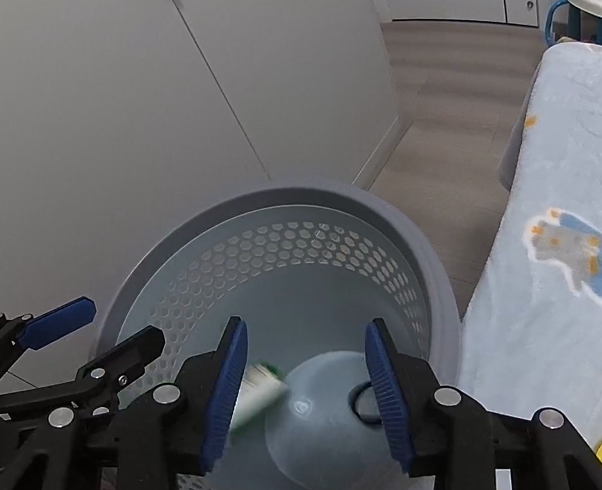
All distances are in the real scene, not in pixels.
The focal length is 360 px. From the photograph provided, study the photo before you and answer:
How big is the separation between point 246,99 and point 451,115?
738mm

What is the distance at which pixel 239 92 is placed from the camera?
53.0cm

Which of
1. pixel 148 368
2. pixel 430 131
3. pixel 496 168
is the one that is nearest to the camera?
pixel 148 368

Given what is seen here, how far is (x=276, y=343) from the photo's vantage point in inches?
16.02

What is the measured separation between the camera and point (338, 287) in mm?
348

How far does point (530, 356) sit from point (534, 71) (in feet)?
4.341

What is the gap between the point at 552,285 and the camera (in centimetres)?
17.5

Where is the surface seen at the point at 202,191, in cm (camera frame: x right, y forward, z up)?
(-15.1, 53.4, 8.1)

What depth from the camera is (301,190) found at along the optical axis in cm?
27.7

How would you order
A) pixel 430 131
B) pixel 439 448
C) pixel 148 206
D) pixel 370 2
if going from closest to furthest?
pixel 439 448, pixel 148 206, pixel 370 2, pixel 430 131

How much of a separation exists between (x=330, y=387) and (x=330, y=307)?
0.332 feet

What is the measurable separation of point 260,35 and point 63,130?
350 mm

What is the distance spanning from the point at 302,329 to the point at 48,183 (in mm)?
347

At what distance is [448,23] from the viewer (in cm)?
144.2

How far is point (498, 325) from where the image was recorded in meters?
0.176

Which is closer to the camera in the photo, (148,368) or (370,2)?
(148,368)

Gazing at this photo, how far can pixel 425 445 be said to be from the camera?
0.067m

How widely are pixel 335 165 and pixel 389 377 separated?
2.423 feet

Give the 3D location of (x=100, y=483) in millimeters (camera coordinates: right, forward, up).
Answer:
(-50, 64, -59)

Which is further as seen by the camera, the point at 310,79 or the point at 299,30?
the point at 310,79

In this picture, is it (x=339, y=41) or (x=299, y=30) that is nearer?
(x=299, y=30)

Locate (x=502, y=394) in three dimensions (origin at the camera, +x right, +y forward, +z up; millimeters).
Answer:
(103, 152, -77)

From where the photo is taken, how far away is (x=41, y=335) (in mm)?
173
